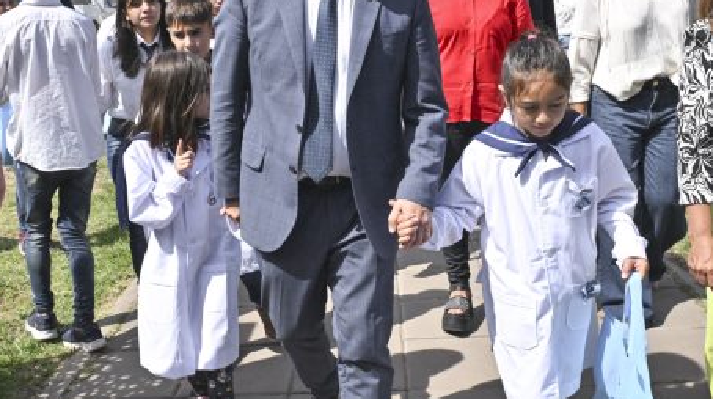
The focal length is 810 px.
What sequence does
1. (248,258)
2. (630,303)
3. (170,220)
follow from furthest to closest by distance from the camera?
(248,258), (170,220), (630,303)

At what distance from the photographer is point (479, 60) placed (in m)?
4.14

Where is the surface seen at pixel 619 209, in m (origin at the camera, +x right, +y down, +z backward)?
(0.91, 0.03, -2.83)

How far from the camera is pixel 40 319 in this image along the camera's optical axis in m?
4.39

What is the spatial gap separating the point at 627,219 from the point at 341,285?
1005 mm

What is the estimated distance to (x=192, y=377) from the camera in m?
3.28

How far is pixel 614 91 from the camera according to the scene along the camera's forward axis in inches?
154

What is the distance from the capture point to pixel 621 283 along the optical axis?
3959mm

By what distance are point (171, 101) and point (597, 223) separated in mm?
1665

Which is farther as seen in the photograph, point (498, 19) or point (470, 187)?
point (498, 19)

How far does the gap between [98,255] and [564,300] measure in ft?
13.7

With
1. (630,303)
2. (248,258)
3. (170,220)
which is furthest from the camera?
(248,258)

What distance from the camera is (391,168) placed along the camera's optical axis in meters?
2.73

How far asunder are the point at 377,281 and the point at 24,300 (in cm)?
326

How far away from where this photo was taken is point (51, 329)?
14.4 feet

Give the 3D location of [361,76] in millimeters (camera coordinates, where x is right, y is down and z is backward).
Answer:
(17, -398, -2605)

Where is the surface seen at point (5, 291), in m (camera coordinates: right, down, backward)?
(-2.32, 0.61, -5.36)

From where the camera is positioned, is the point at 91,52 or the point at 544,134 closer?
the point at 544,134

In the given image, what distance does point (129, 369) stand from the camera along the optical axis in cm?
402

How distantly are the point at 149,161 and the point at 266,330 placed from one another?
1.45m

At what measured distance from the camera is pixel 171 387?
3.81m

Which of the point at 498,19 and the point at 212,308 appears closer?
the point at 212,308

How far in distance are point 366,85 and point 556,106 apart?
2.12 ft
